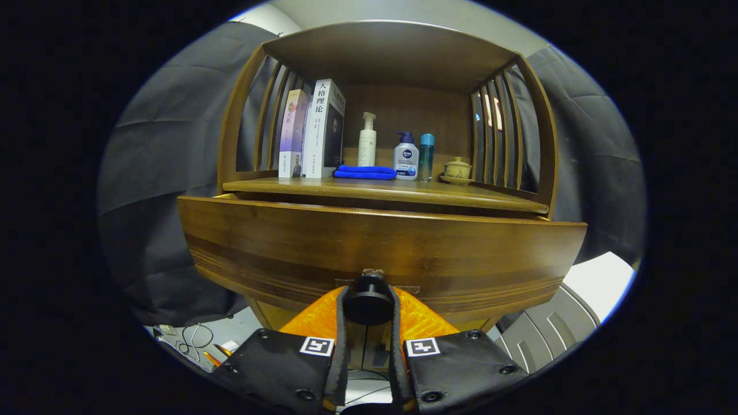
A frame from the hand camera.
The camera sees point 334,98 at a depth of 377 mm.
Relative to the camera, the white pump bottle @ 367,141 sits at a depth of 443 mm.
The depth of the brown wooden drawer @ 380,248 is 150 mm.
The distance separating the white book @ 322,129 and point 409,187 is roughly 227 mm.
The distance from the camera to point 409,187 is 275 mm.
